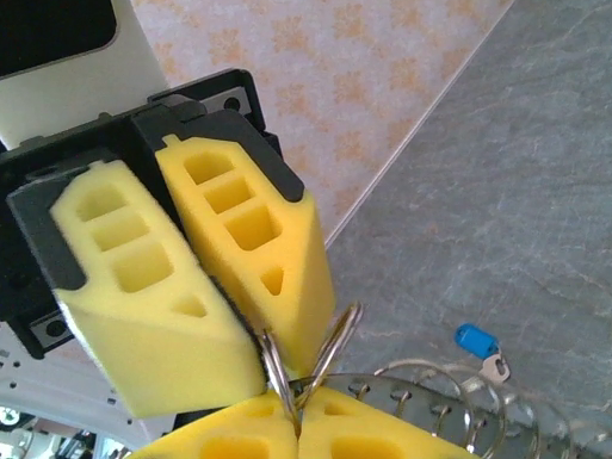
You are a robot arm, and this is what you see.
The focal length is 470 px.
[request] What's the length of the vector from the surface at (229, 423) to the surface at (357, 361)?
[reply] 475 mm.
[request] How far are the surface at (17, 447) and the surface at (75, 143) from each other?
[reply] 1421 mm.
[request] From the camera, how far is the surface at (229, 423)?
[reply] 73 mm.
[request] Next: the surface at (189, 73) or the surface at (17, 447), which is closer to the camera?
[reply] The surface at (189, 73).
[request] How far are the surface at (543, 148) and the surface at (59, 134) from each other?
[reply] 468 mm.
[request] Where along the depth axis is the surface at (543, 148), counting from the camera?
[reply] 473 mm.
